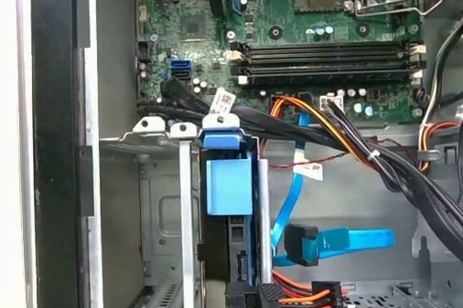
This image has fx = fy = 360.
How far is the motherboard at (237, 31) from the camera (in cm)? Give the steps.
True size ≈ 24.5 cm
Edges: (137, 31), (421, 31)
Size in the image = 421 − 137 = 284 px
Distance from the camera = focal length × true size / size in the image = 360 × 24.5 / 284 = 31.1 cm
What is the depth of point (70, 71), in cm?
15.8
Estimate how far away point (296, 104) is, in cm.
27.3
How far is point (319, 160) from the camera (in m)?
0.266
